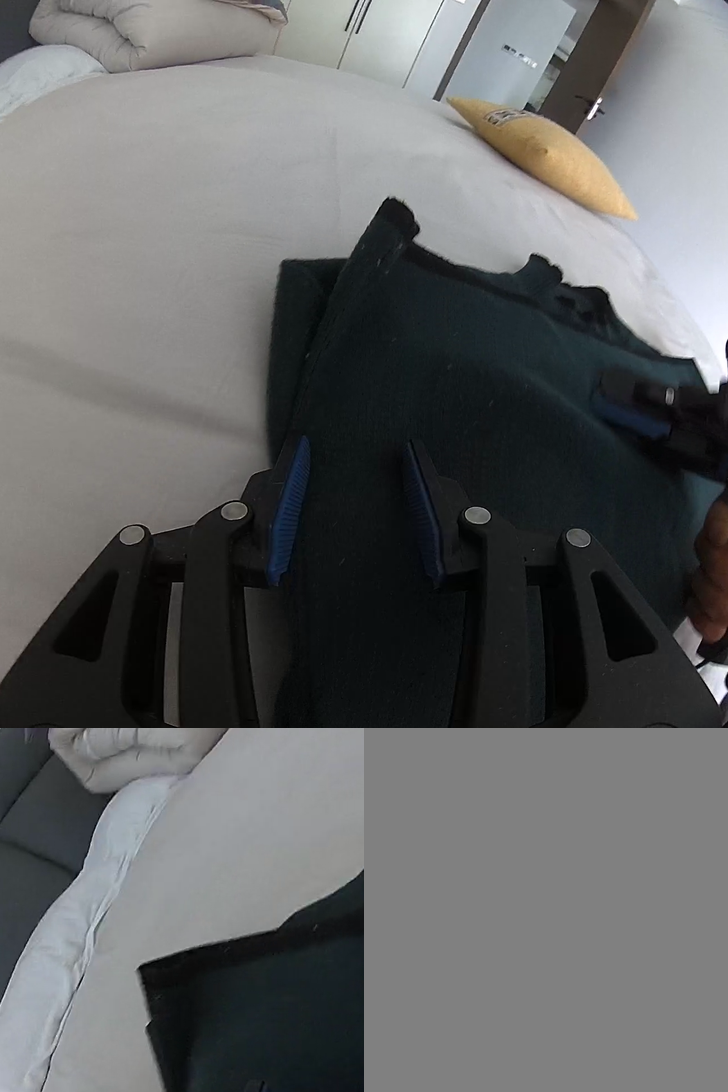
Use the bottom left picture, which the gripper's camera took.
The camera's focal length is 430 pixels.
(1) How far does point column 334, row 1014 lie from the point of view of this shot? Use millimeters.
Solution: ~134 millimeters
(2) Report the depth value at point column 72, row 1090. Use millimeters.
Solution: ~522 millimeters
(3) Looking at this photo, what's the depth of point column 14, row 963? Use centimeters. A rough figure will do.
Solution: ~123 centimeters
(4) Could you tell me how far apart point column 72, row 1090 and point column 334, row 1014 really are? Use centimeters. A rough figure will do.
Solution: ~48 centimeters
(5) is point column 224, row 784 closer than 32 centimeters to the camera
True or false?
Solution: false
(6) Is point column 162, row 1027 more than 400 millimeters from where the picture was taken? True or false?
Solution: false
